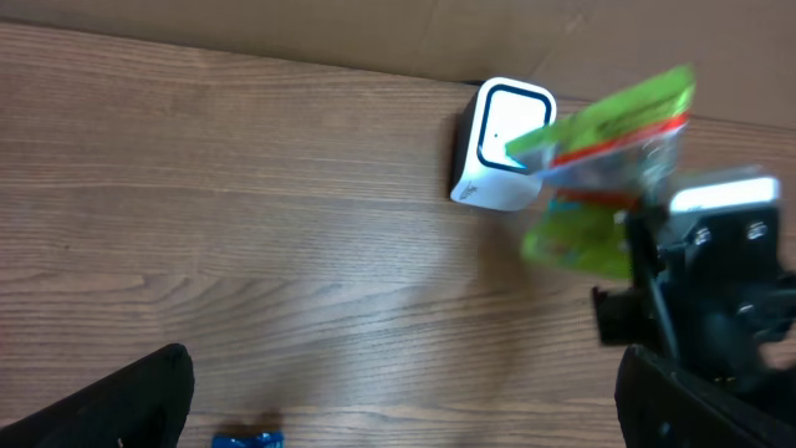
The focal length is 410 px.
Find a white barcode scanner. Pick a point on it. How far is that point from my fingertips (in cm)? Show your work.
Where the fingertips would meet: pixel (395, 368), depth: about 9.5 cm
White barcode scanner: pixel (510, 110), depth: about 41.6 cm
Forward = object depth - fingertip depth = 41.6 - 9.5 = 32.1 cm
Right of the fingertips: about 11.5 cm
Down from the fingertips: about -15.2 cm
Total distance = sqrt(forward^2 + right^2 + down^2) = sqrt(32.1^2 + 11.5^2 + (-15.2)^2) = 37.3 cm
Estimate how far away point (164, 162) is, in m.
0.41
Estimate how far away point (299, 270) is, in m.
0.41
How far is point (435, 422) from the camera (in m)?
0.41
